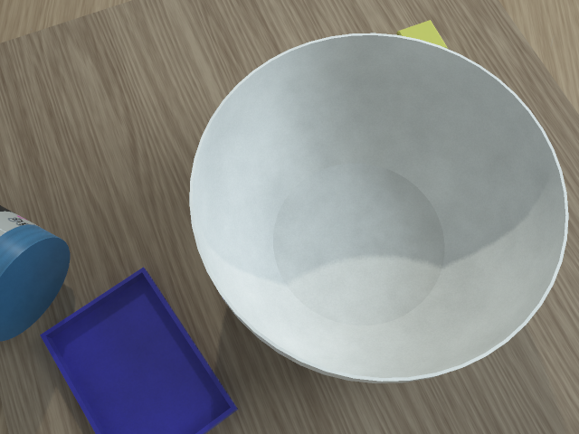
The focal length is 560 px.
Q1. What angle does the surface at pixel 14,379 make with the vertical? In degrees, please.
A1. Approx. 90 deg.

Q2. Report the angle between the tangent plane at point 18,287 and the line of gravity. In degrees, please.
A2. Approx. 0 deg.

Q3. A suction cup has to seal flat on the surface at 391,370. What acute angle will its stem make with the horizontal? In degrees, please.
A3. Approx. 24 deg.

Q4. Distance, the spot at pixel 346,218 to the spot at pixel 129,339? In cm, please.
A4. Approx. 13.9 centimetres.

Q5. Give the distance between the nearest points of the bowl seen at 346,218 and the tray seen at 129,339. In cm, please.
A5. Approx. 4.0 centimetres.

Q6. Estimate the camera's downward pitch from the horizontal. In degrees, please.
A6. Approx. 69 deg.

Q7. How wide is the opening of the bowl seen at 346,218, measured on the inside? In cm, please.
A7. Approx. 16.6 centimetres.

